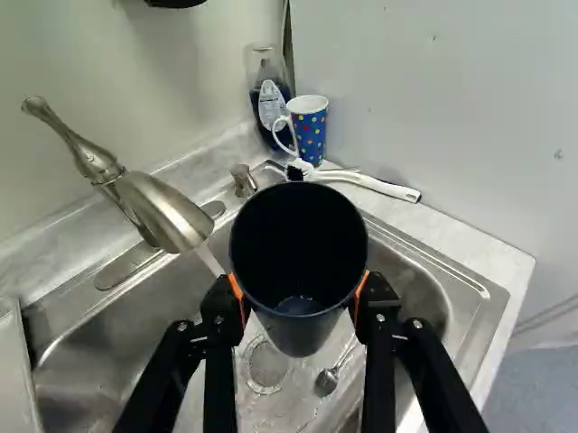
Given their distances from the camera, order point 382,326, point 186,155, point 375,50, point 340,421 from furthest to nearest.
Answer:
point 186,155 > point 340,421 > point 375,50 > point 382,326

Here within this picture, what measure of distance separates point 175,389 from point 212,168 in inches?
18.87

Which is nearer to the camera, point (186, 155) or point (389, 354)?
point (389, 354)

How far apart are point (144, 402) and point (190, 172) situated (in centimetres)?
46.9

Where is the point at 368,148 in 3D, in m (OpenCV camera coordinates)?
(0.152, -0.164, 0.461)

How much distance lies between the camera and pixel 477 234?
38.5 centimetres

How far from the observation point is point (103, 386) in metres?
0.367

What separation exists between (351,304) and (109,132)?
1.533 feet

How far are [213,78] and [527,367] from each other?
1633 millimetres

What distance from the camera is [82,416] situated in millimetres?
304

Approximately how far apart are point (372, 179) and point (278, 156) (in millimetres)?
259

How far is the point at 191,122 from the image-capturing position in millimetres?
448

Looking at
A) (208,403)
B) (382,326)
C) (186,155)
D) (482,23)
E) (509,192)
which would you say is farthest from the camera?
(186,155)

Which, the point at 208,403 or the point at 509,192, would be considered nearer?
the point at 208,403

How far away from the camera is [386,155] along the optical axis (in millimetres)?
439

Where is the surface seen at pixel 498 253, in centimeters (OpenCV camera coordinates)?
(33.9, 4.9, 35.8)

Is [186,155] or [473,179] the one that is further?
[186,155]

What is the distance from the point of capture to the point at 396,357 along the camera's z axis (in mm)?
114

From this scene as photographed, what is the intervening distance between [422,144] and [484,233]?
196 millimetres

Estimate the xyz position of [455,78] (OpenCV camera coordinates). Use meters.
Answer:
(0.220, -0.203, 0.294)

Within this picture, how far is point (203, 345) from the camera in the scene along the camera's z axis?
11.3 cm

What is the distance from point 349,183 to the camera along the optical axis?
49.6 centimetres

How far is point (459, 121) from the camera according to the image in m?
0.319
